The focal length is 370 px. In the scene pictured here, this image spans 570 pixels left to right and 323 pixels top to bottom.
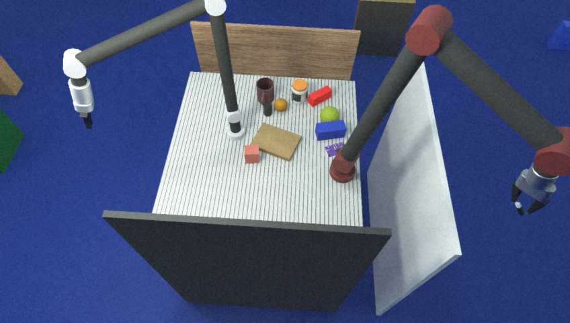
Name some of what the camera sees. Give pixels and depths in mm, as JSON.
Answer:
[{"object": "jar", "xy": [299, 91], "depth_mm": 1582}, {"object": "block", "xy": [330, 130], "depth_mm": 1509}, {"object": "box", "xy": [276, 141], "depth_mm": 1518}, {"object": "mug", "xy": [265, 94], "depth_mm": 1594}]

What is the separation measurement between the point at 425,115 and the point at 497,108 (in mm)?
610

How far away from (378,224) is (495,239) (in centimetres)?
77.6

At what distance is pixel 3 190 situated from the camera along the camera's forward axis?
233.6 centimetres

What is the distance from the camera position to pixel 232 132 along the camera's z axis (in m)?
1.517

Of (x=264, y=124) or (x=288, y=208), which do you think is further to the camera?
(x=264, y=124)

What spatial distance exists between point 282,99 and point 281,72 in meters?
0.418

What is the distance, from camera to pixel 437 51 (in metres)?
0.817

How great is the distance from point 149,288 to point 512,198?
1807 mm

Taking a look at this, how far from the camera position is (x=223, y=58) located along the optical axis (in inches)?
46.46

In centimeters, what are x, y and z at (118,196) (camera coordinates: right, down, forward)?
(-104.9, 21.8, 233.1)

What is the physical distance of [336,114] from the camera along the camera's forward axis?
154.1 centimetres

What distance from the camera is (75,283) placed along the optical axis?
6.707 feet

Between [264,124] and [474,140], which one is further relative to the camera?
[474,140]

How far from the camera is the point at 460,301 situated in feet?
6.669

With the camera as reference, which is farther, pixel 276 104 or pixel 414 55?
pixel 276 104

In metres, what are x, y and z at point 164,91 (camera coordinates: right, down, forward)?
(-0.914, -0.532, 2.802)

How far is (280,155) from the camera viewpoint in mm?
1483
